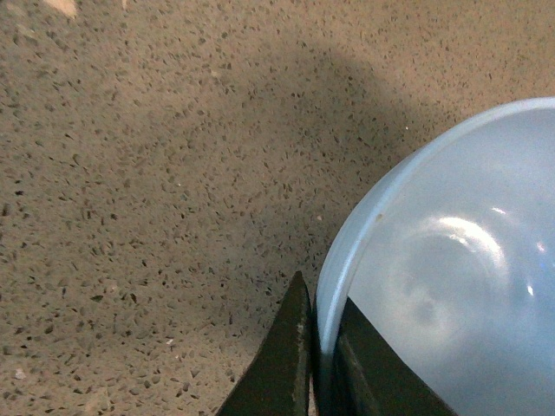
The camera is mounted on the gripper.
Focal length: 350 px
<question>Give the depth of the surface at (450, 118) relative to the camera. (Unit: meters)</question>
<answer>0.205</answer>
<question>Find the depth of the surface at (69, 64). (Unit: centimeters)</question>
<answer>12.5</answer>
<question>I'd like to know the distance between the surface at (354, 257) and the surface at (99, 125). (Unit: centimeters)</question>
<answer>10.5</answer>
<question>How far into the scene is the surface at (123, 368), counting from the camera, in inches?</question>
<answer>4.5</answer>
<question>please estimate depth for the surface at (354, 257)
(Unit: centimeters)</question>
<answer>7.3</answer>
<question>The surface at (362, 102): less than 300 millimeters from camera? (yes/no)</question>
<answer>yes</answer>
